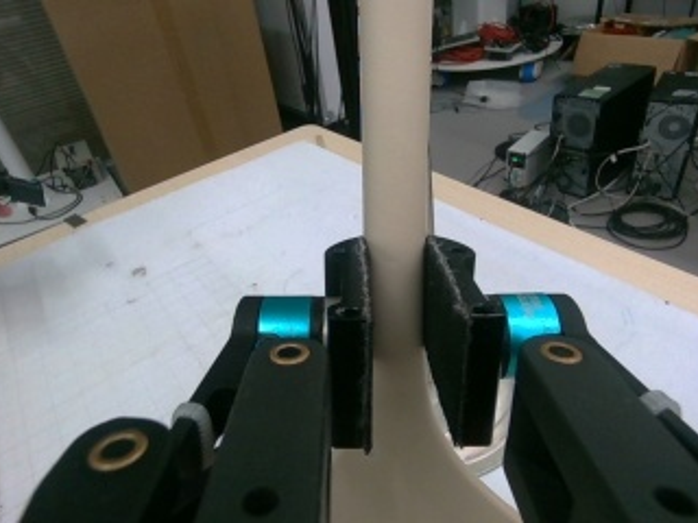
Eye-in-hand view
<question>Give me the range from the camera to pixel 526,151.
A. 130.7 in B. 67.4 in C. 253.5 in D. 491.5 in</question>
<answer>B</answer>
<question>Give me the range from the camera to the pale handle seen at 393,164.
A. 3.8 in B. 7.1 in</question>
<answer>A</answer>
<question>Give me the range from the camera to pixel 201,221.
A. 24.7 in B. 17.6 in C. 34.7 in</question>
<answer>A</answer>
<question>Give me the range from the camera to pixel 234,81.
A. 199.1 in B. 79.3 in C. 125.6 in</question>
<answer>B</answer>
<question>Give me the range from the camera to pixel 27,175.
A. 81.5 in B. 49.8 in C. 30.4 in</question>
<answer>A</answer>
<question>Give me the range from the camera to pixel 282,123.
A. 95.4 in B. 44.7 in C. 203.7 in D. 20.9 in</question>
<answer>A</answer>
